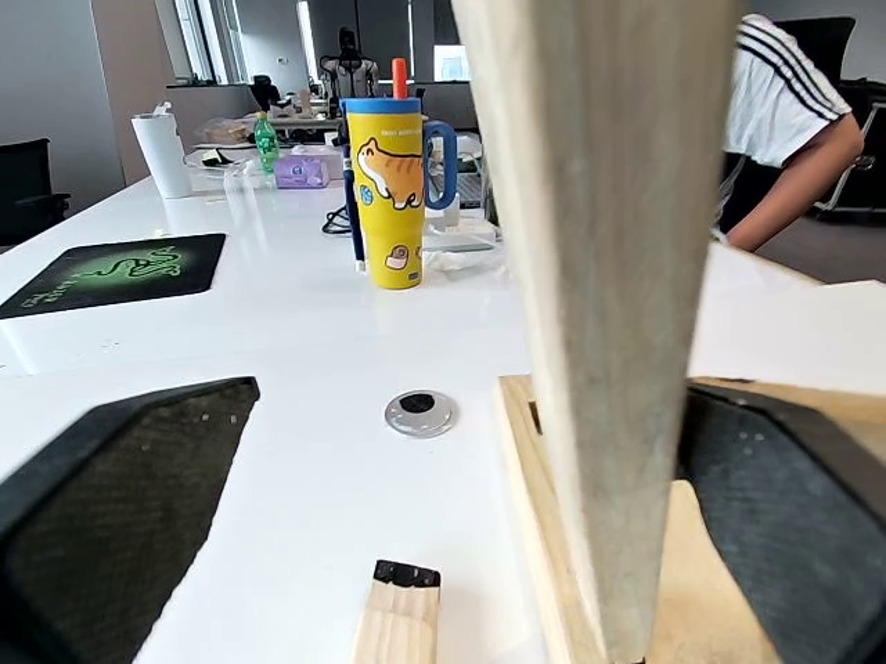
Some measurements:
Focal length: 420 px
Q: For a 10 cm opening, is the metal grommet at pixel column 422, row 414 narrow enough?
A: yes
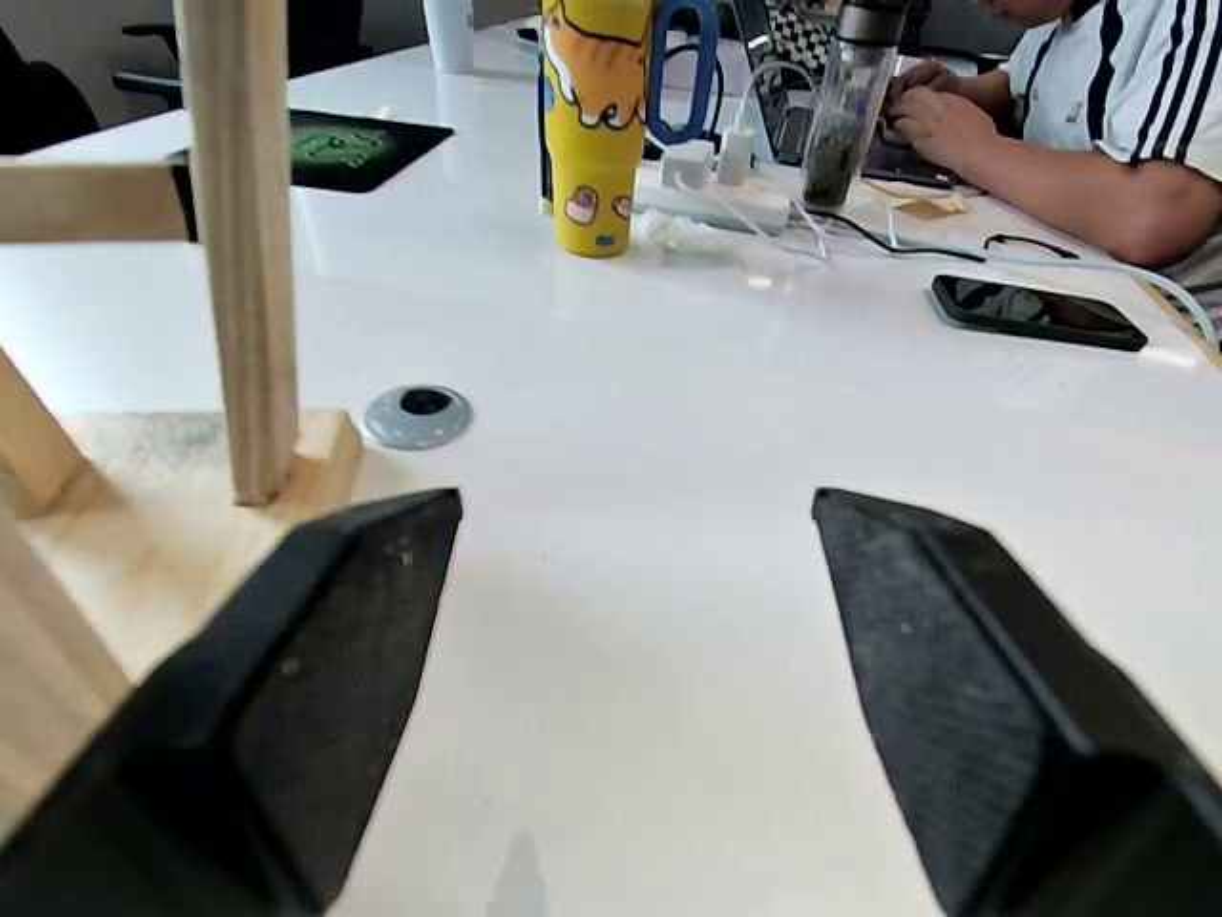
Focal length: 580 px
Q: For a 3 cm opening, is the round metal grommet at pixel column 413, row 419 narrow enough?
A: no
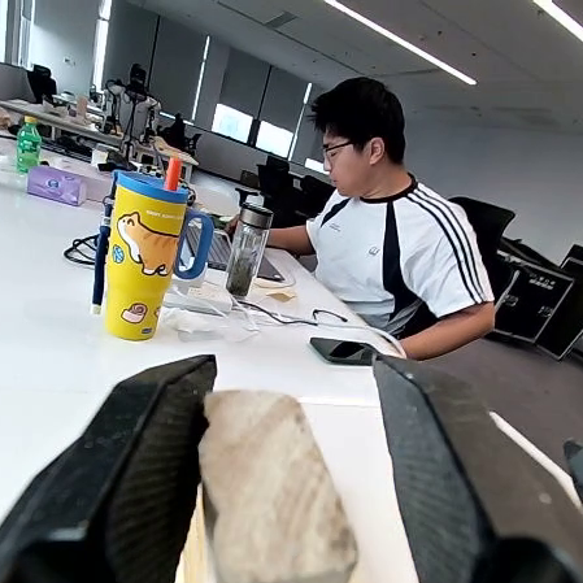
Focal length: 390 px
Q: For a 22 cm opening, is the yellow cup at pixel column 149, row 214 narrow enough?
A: yes
